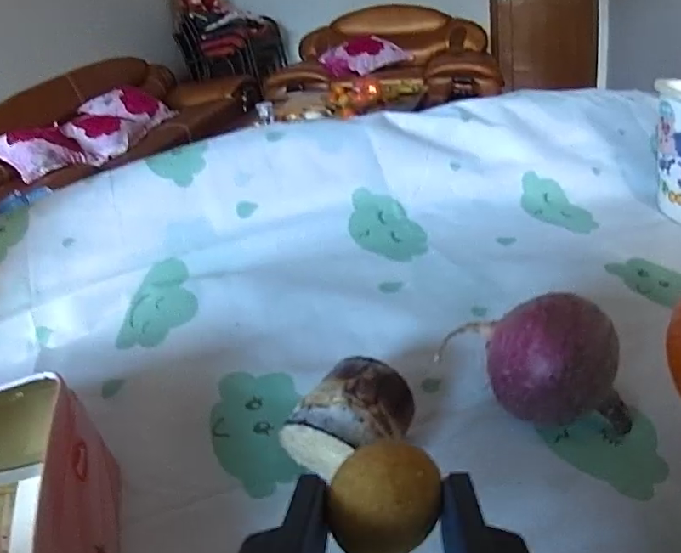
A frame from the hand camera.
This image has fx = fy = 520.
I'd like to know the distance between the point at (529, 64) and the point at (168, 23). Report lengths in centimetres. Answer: roughly 296.4 centimetres
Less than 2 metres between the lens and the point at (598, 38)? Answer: nope
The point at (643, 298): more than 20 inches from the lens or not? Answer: nope
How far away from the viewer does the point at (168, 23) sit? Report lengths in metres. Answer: roughly 3.855 metres
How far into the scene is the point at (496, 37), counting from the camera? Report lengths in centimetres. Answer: roughly 376.5 centimetres
